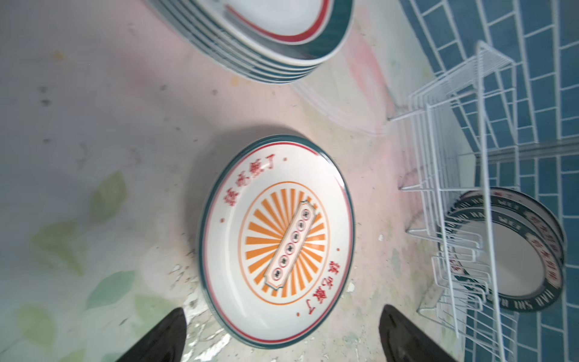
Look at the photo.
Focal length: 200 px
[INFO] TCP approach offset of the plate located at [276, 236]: 3.8 inches
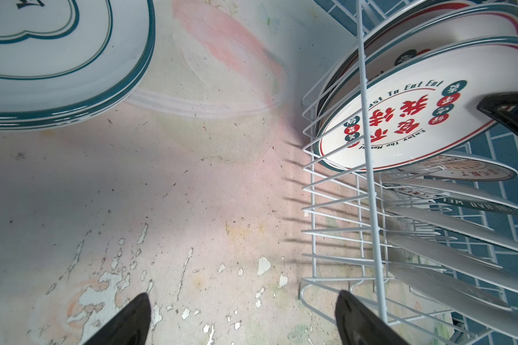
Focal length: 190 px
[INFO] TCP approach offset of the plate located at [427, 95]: 6.5 inches
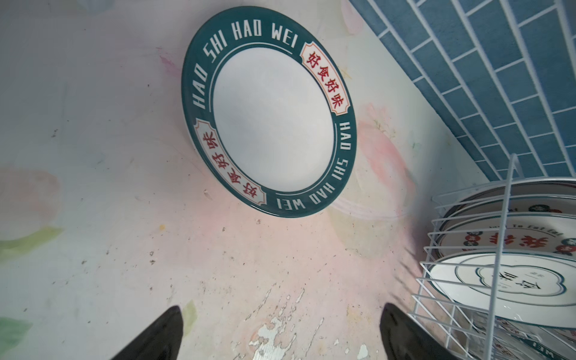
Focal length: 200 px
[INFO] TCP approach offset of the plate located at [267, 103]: 7.6 inches
